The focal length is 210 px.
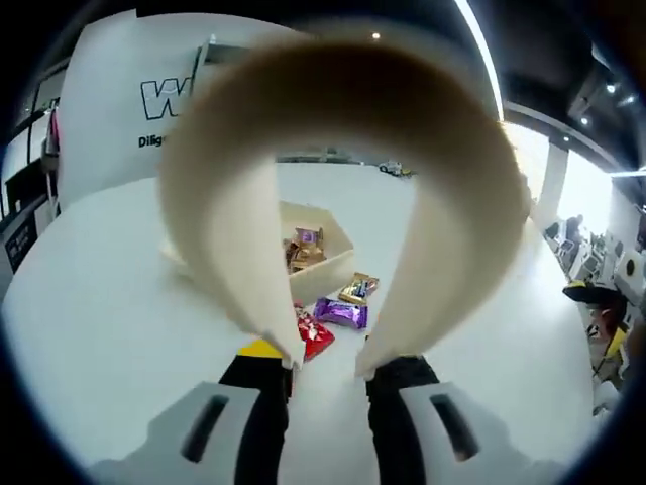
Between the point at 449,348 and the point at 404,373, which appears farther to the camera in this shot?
the point at 449,348

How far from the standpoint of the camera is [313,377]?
12.2 centimetres

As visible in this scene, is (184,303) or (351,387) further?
(184,303)

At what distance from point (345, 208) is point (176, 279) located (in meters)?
0.335

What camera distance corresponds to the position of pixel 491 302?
20.8cm

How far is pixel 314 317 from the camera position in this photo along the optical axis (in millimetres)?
162

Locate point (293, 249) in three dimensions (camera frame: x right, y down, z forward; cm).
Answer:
(-3.5, 0.6, 21.5)

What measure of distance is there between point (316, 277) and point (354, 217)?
23.3cm

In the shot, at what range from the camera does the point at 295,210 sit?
297mm

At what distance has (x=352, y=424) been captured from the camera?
0.093m

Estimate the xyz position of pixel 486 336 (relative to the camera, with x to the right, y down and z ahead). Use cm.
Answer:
(16.2, 9.6, 15.8)

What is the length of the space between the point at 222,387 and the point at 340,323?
0.396 feet

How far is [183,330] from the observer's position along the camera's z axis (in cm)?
13.1

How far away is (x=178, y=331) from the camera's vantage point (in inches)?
5.05

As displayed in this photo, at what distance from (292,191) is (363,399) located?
0.456 m

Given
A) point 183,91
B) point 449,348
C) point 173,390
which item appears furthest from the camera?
point 183,91

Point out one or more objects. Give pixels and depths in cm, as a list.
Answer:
- cream container (328,278): 19.3 cm
- purple packet (342,313): 16.3 cm
- red packet (316,332): 14.4 cm
- gold packet (358,290): 19.3 cm

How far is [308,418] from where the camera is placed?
95mm
